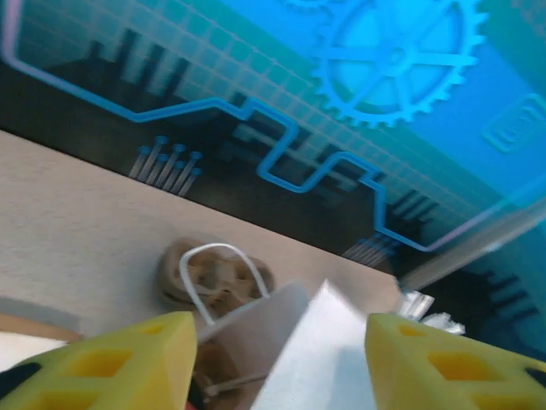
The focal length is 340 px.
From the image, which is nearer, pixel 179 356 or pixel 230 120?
pixel 179 356

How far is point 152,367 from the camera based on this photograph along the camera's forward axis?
6.5 cm

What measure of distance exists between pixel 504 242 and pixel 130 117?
3.199 feet

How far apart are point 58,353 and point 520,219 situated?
1.076 metres

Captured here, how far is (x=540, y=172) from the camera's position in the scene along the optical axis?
2.611 ft

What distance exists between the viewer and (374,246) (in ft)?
3.192

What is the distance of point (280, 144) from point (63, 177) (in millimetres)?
416

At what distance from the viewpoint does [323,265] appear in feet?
3.029

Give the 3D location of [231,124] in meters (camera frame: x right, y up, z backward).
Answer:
(-0.079, 0.153, -0.652)

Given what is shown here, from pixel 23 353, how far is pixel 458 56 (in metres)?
0.797

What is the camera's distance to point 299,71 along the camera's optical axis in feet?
1.915

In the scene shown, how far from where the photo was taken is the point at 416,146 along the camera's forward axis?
2.363ft

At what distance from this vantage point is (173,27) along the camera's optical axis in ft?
1.697

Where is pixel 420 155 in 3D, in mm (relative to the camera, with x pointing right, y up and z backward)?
(321, 108, -739)

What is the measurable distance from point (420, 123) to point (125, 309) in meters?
0.643

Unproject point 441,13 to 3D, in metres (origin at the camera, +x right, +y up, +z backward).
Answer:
(0.266, 0.302, -0.530)

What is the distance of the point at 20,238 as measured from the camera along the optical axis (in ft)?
1.730

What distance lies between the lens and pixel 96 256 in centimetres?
58.1

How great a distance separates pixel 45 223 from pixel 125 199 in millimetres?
153

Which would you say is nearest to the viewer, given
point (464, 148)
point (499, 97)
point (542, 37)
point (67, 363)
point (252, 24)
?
point (67, 363)

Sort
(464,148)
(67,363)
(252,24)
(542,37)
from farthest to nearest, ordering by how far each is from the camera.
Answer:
1. (464,148)
2. (542,37)
3. (252,24)
4. (67,363)

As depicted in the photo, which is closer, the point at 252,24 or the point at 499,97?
the point at 252,24

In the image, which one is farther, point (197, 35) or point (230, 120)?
point (230, 120)
